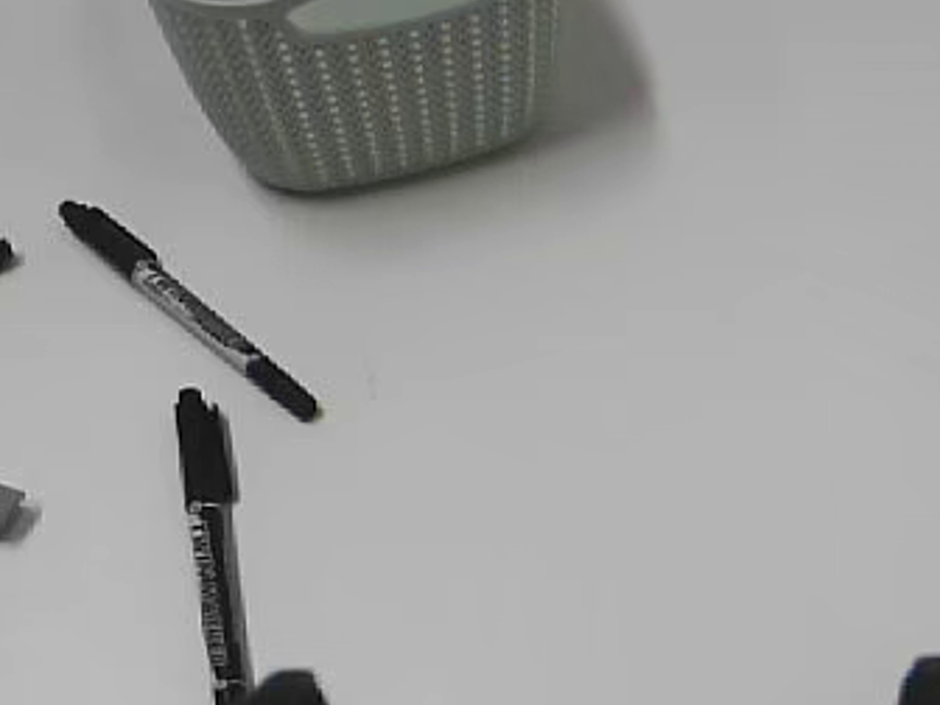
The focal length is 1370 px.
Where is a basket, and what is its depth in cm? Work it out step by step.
Pixel: (362, 15)
Edges: (163, 26), (558, 26)
Apparent size = 558 - 163 = 395 px
Real size ≈ 13.2 cm
Distance = focal length · real size / apparent size = 1370 · 13.2 / 395 = 45.8 cm
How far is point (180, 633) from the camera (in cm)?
40.2
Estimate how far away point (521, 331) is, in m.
0.472
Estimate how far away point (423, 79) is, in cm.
47.5
